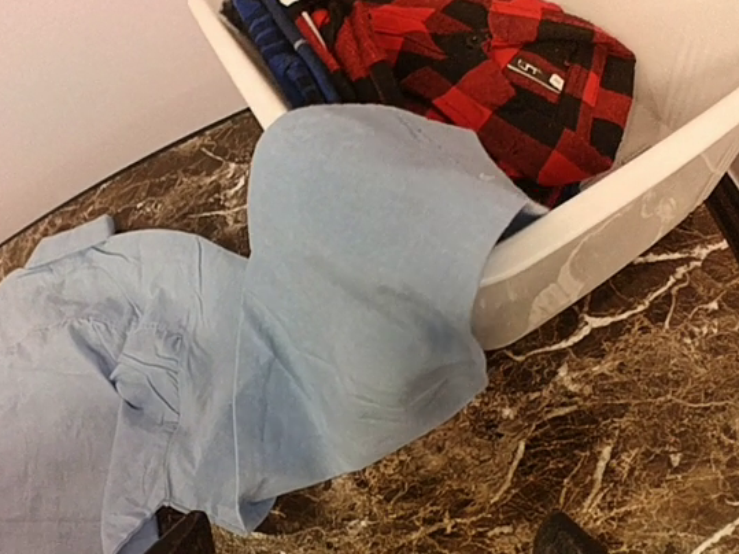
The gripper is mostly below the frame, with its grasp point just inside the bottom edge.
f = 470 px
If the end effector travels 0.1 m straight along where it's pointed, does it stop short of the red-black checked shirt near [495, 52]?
Yes.
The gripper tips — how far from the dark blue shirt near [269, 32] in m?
Roughly 0.246 m.
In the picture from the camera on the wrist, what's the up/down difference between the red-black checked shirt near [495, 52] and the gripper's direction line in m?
0.115 m up.
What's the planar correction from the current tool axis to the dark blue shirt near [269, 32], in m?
0.058 m left / 0.123 m up.
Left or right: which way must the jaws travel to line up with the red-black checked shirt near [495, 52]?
Right.
